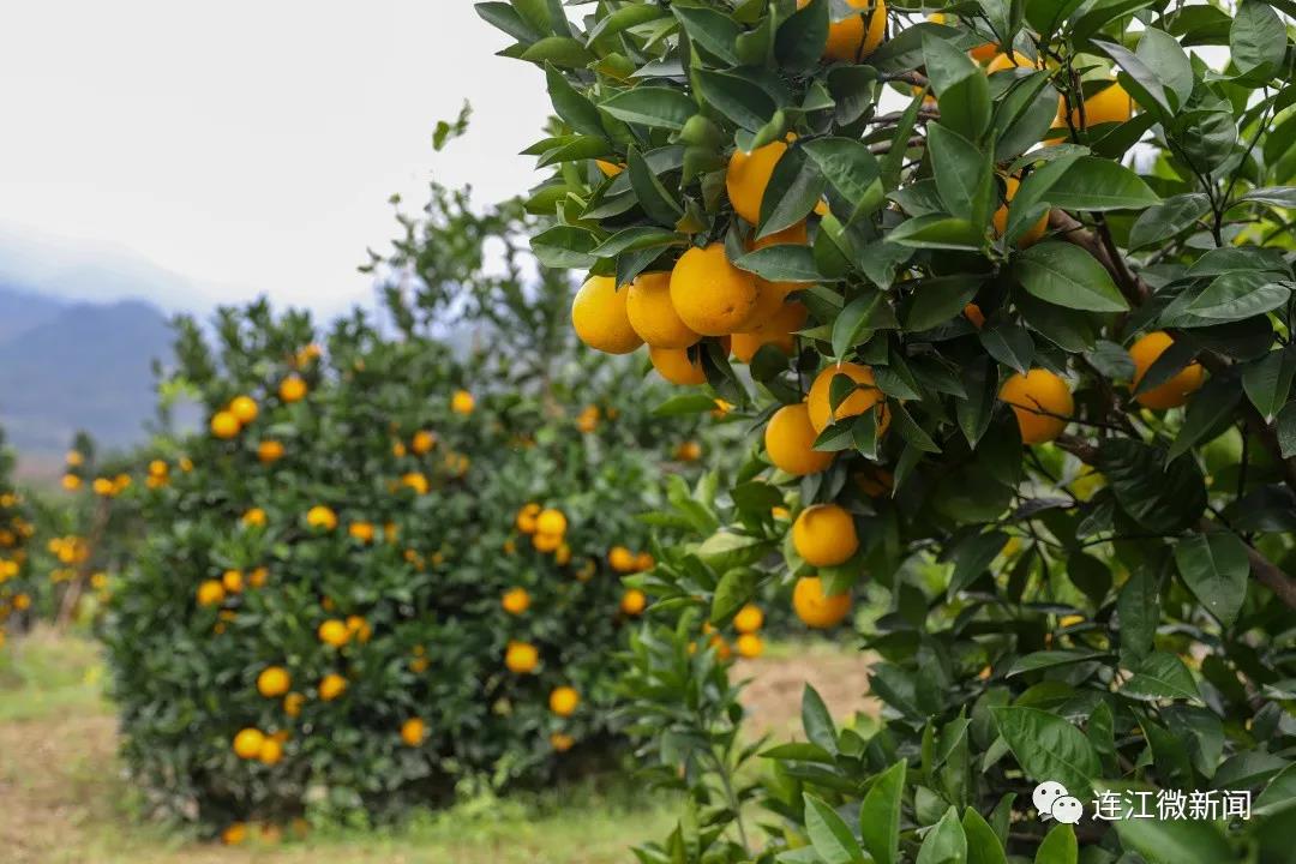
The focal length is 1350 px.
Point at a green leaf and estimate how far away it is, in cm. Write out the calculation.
Location: (1098, 186)
Edge pixels: (1023, 184), (1156, 195)
Size in pixels = sqrt((1156 - 1023)^2 + (195 - 184)^2) = 133 px
Physical size ≈ 10.1 cm
Distance = focal length * physical size / size in pixels = 1350 * 10.1 / 133 = 102.5 cm
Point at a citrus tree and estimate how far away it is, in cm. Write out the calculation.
Location: (387, 551)
Edge pixels: (205, 826), (563, 281)
Size in pixels = sqrt((563 - 205)^2 + (826 - 281)^2) = 652 px
Physical size ≈ 193.5 cm
Distance = focal length * physical size / size in pixels = 1350 * 193.5 / 652 = 400.7 cm
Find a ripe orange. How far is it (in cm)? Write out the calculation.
Location: (712, 292)
Edge pixels: (684, 253), (739, 329)
Size in pixels = sqrt((739 - 684)^2 + (329 - 253)^2) = 94 px
Physical size ≈ 7.4 cm
Distance = focal length * physical size / size in pixels = 1350 * 7.4 / 94 = 106.3 cm
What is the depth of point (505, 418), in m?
4.296
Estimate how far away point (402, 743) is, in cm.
394.6
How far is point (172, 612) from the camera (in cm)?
402.8
